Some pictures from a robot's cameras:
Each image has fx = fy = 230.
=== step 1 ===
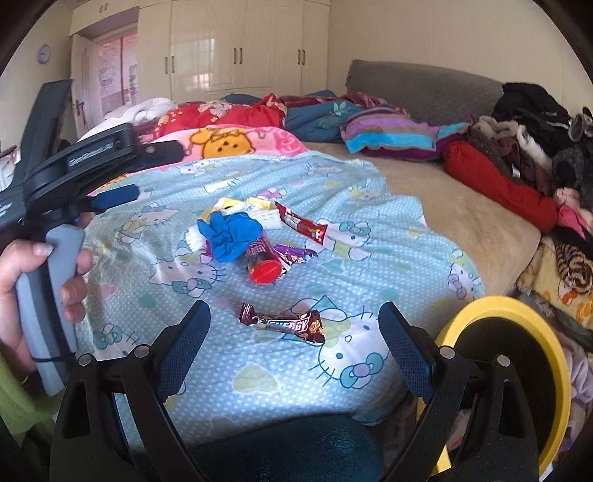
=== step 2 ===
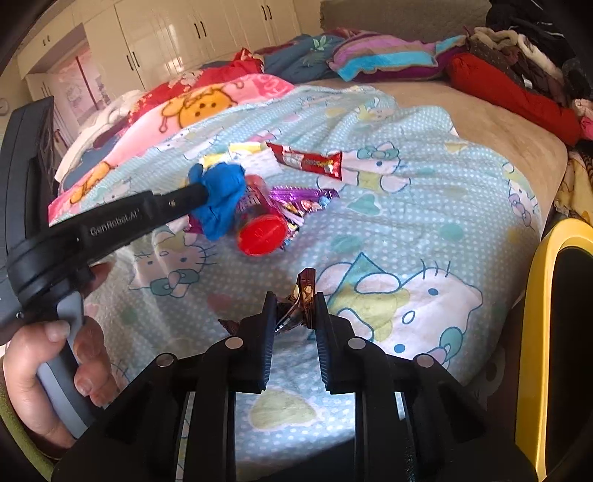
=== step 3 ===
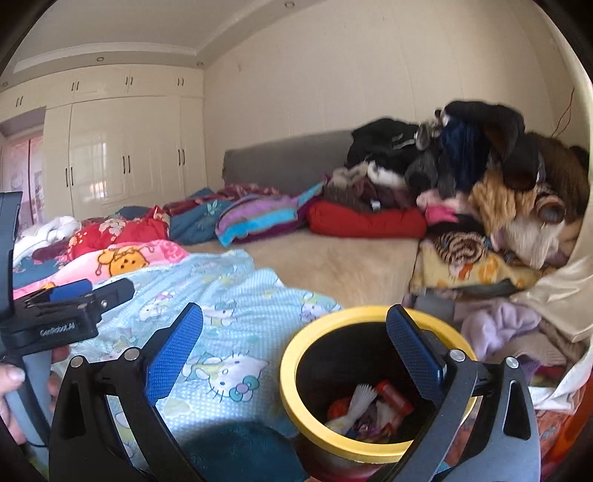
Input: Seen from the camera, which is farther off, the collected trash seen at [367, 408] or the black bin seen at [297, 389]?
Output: The collected trash
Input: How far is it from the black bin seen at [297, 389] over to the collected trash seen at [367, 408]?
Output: Approx. 0.239 metres
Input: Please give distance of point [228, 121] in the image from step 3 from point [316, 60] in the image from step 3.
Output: Approx. 1.402 metres
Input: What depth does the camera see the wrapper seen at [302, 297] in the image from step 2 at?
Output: Approx. 0.120 metres
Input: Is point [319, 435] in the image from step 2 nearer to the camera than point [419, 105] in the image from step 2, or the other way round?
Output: Point [319, 435] in the image from step 2
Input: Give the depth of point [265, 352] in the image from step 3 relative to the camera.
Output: Approx. 0.326 metres
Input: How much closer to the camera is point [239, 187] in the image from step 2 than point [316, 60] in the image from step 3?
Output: 1.430 metres
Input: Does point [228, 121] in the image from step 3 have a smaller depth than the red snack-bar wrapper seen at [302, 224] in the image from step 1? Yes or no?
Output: No
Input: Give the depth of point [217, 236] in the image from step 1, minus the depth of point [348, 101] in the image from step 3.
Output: -1.319 metres
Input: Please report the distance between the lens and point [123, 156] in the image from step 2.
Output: Approx. 0.455 metres
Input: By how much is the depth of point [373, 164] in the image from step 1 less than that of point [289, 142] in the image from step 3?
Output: 1.211 metres
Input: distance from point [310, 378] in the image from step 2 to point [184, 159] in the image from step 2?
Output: Approx. 0.373 metres
